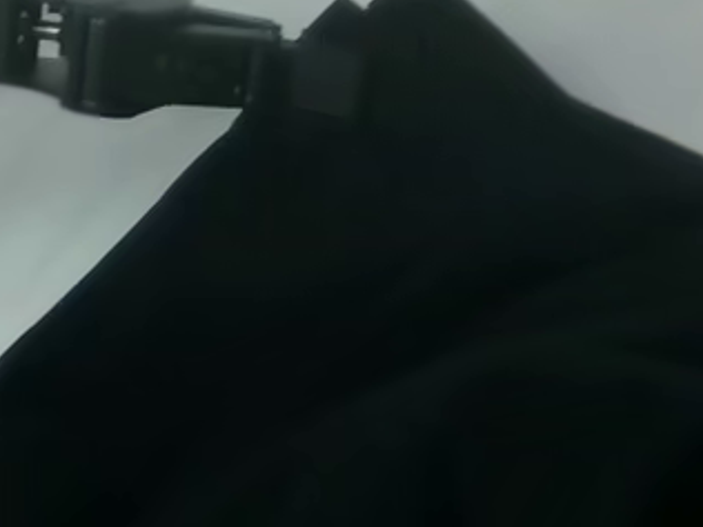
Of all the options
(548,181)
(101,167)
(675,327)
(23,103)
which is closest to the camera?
(675,327)

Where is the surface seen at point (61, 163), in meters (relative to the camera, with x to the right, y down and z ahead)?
(-0.111, -0.039, 0.510)

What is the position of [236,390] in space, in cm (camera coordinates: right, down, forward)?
(-3.0, 3.4, 35.8)

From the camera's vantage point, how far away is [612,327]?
303 mm

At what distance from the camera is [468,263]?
13.51 inches

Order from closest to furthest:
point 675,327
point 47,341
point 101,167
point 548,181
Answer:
point 675,327 < point 548,181 < point 47,341 < point 101,167

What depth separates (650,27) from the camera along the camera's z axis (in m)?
0.382

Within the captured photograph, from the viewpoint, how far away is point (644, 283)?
0.312 meters

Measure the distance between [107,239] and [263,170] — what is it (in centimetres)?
7.7

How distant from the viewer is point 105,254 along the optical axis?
426 millimetres

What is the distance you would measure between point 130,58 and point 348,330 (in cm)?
9.0

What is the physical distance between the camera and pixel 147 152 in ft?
1.576

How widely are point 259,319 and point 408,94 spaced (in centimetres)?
7.9

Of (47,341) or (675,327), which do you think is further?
(47,341)

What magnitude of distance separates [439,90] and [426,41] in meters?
0.020

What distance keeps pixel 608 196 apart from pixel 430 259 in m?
0.047

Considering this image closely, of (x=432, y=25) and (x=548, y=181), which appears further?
(x=432, y=25)

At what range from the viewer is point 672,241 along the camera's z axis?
0.320 meters

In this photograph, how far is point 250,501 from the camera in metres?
0.320

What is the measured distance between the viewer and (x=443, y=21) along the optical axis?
404mm

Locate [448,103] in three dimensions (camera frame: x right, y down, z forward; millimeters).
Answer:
(27, -45, 385)

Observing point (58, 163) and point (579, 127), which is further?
point (58, 163)

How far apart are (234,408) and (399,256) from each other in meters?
0.059
